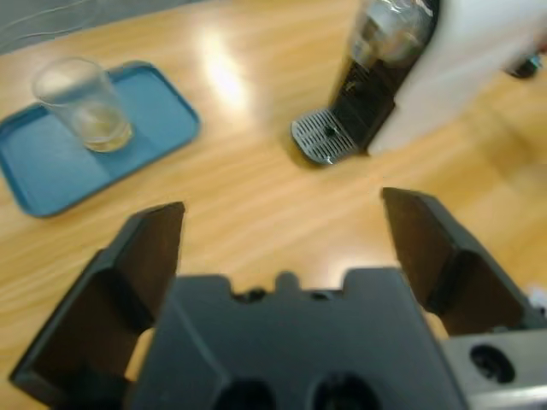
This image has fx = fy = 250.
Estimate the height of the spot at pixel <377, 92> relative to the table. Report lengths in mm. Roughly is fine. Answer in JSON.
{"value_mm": 100}

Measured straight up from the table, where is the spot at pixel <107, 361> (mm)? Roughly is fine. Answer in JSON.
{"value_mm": 221}

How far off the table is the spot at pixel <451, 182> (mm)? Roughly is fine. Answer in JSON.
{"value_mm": 0}

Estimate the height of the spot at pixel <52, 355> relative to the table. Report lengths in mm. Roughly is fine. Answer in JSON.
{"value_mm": 240}

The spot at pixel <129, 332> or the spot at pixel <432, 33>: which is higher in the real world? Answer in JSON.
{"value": "spot at pixel <129, 332>"}

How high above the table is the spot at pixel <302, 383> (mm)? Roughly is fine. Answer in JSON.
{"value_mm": 261}

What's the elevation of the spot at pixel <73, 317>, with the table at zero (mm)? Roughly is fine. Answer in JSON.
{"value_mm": 235}

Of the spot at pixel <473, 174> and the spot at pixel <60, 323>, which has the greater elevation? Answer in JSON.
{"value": "spot at pixel <60, 323>"}

